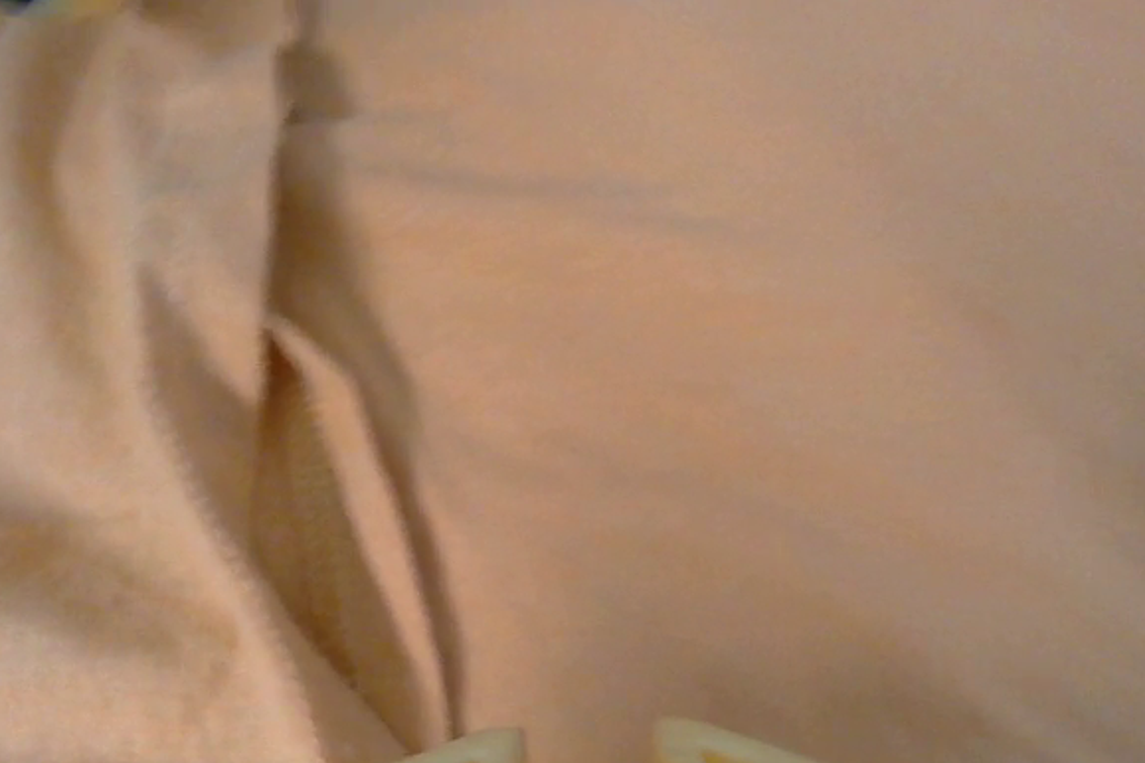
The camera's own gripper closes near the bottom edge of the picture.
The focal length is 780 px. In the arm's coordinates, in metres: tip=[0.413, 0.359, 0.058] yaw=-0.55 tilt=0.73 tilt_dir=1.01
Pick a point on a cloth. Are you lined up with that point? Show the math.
Cloth: pixel (576, 368)
Where the gripper would land if lowered straight down: (588, 745)
Gap right in the picture ≈ -0.002 m
Gap up in the picture ≈ 0.066 m
Picture right, in the arm's axes = (cos(yaw), sin(yaw)) = (cos(-0.55), sin(-0.55)) = (0.853, -0.523)
Picture up, in the arm's axes = (-sin(yaw), cos(yaw)) = (0.523, 0.853)
Move = gap right × picture right + gap up × picture up = -0.002 × (0.853, -0.523) + 0.066 × (0.523, 0.853) = (0.033, 0.057) m
New position = tip + move = (0.413, 0.359) + (0.033, 0.057) = (0.446, 0.416) m
Distance to move = √(0.033² + 0.057²) = 0.066 m
Lined up (within 0.02 m)? 0.066 ≥ 0.02, so no
